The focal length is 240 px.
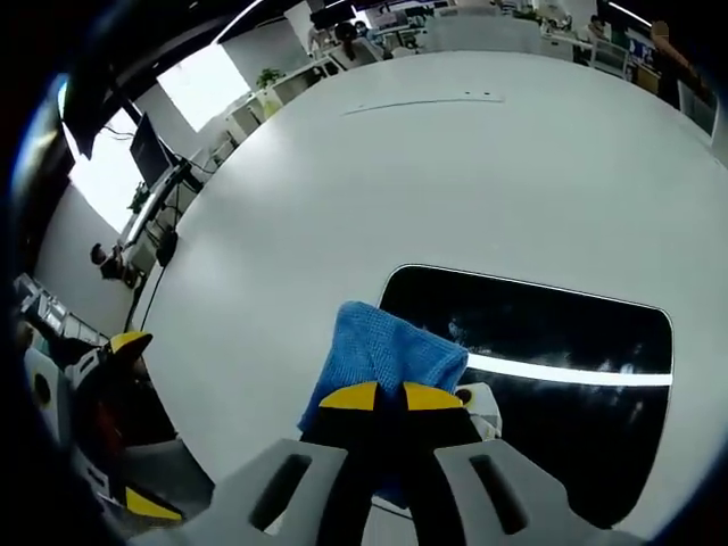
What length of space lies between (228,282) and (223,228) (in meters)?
0.135

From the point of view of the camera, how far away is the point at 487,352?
12.2 cm

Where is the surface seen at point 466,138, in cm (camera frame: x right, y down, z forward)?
(10.6, -16.3, 23.4)

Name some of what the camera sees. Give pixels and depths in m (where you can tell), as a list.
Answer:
- white table [455, 171]: 0.209 m
- dark rectangular mirror [546, 341]
- blue cleaning cloth [381, 354]: 0.113 m

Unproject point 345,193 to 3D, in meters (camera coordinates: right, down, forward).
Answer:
(-0.034, -0.089, 0.245)

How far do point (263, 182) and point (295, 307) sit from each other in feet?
0.880

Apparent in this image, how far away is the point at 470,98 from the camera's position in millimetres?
290

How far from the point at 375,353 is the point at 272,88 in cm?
415.9

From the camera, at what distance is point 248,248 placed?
0.262 m

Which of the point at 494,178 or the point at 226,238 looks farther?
the point at 226,238

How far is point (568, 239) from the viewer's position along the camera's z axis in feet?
0.453

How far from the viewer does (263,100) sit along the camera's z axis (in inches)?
110.69

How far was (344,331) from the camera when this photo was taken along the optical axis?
0.126m

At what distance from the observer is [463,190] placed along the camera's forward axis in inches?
7.65

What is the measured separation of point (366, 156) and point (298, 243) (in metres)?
0.141

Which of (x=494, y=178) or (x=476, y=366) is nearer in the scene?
(x=476, y=366)

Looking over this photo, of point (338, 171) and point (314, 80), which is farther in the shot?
point (314, 80)

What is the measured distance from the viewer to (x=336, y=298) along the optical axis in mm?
182
